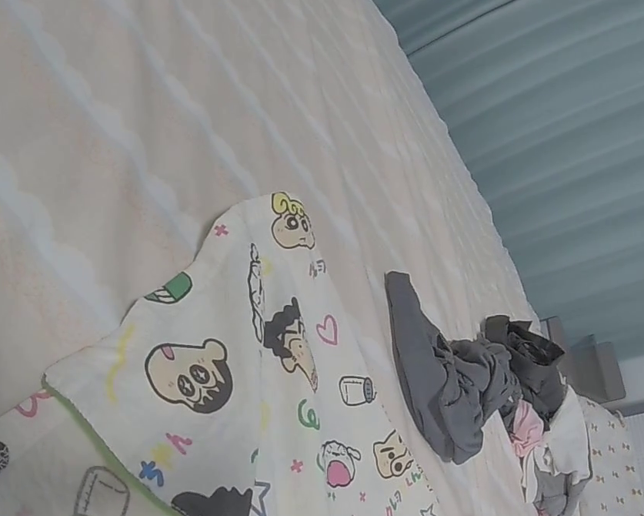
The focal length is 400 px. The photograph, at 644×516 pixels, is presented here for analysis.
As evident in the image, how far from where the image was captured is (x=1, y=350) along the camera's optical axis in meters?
0.135

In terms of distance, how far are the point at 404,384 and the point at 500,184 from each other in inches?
47.63

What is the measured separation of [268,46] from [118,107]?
233mm

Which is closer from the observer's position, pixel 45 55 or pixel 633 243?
pixel 45 55

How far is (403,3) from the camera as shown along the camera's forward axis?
1.115 metres

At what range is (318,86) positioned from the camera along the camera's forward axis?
46.7 cm

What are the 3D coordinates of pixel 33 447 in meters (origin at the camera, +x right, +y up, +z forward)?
(-0.116, -0.067, 0.126)

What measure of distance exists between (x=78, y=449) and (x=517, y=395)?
1.996ft

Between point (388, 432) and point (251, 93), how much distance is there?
31.5 centimetres

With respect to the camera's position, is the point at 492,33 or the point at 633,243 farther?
the point at 633,243

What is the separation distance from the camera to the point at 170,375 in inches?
7.15

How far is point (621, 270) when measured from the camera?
1.381m

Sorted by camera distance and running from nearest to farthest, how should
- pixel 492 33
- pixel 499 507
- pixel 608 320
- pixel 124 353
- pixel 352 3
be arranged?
pixel 124 353, pixel 499 507, pixel 352 3, pixel 492 33, pixel 608 320

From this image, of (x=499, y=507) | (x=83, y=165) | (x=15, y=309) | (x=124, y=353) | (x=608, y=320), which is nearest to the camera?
(x=15, y=309)

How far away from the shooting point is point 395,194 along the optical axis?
528 millimetres

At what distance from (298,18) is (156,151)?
0.372m

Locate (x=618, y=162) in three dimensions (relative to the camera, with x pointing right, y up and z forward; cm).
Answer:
(99.2, 37.7, 117.1)

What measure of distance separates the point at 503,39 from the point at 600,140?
1.511ft

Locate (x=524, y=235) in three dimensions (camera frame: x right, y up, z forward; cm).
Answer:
(77.1, 11.2, 144.2)

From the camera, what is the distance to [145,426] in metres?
0.162

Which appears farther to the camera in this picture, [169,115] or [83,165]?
[169,115]

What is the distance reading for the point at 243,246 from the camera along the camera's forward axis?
24.7cm

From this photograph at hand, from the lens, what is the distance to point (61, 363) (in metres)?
0.151
